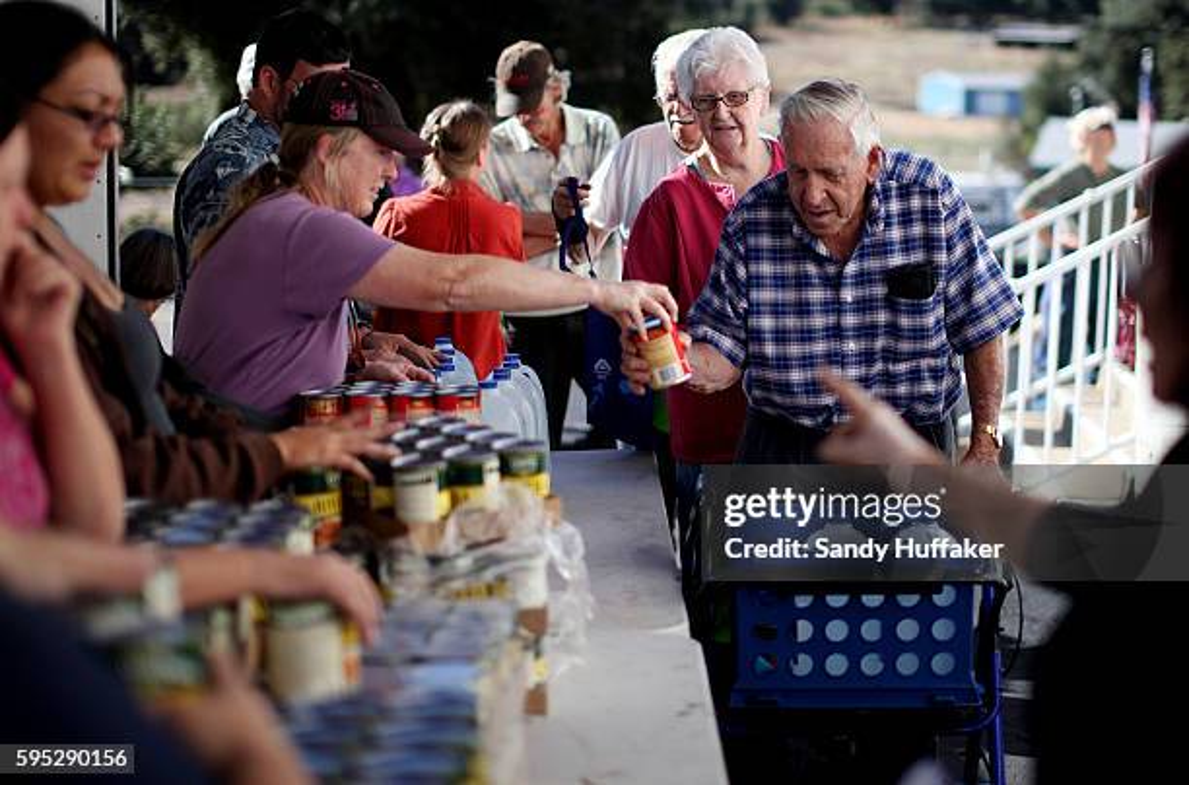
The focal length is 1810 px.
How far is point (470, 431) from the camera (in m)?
3.121
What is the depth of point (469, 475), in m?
2.850
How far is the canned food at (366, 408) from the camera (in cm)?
348.6
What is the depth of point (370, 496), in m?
2.930
